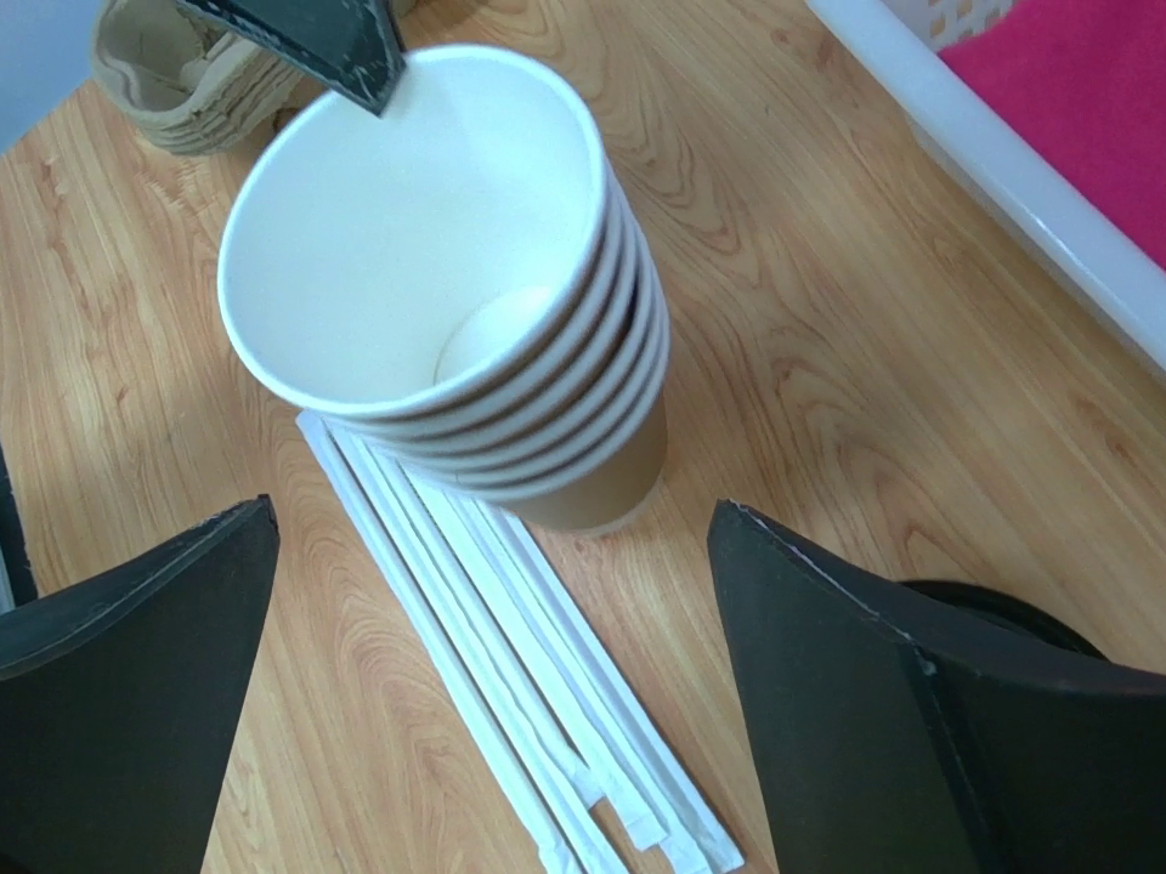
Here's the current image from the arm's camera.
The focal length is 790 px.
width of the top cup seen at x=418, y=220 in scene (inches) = 3.4
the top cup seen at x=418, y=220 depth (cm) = 20.7
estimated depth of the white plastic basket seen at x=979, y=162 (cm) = 19.0
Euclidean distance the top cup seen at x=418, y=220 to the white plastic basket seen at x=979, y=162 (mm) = 140
